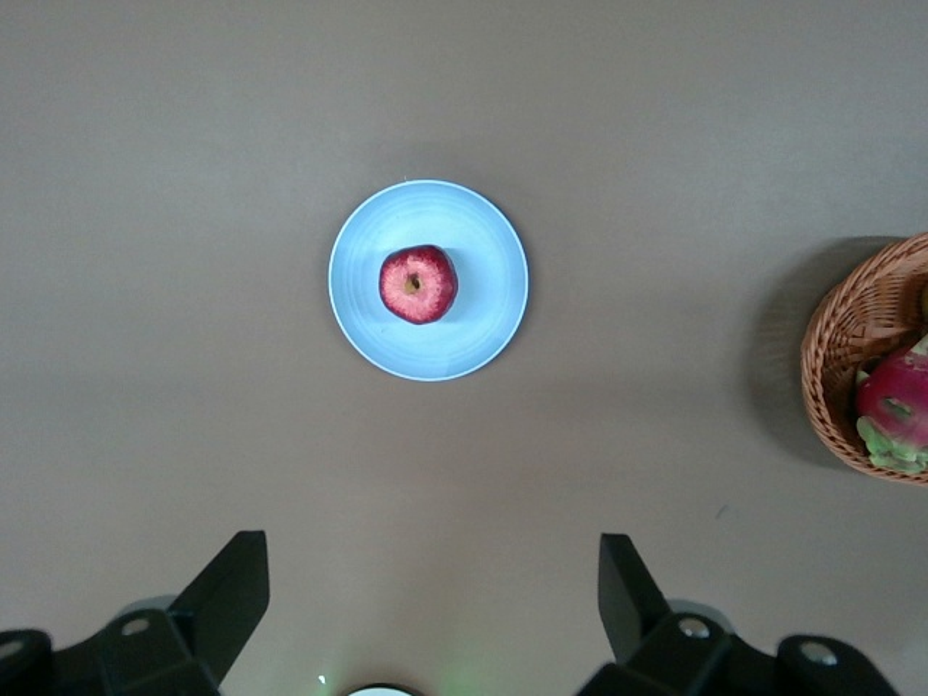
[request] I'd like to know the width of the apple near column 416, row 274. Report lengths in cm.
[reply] Around 7 cm.
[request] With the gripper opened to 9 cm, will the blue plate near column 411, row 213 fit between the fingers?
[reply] No.
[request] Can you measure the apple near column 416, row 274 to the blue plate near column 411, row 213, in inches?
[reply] Around 4 in.
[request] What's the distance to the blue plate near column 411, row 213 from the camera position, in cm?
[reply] Around 56 cm.
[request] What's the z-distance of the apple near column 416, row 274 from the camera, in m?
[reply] Around 0.50 m.
